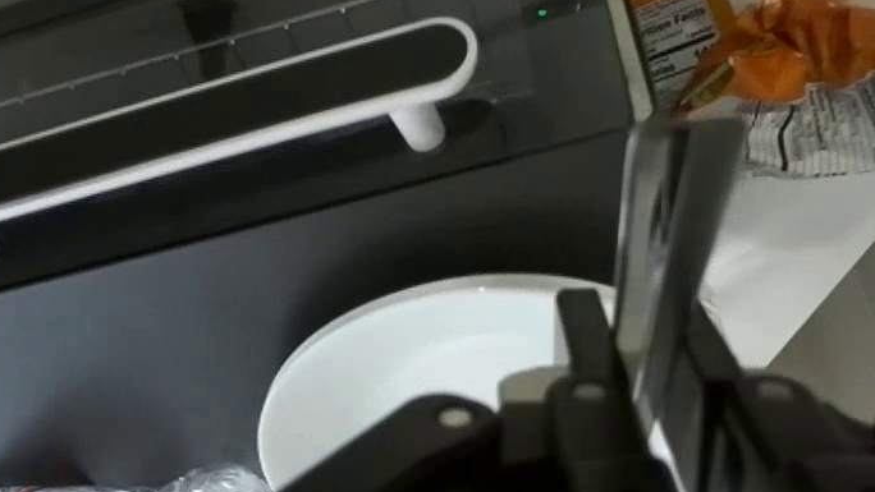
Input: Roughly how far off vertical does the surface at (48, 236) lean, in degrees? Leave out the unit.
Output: 10
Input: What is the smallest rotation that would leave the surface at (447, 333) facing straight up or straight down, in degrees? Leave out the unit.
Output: 5
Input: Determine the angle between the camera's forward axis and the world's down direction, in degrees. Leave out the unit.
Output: 42
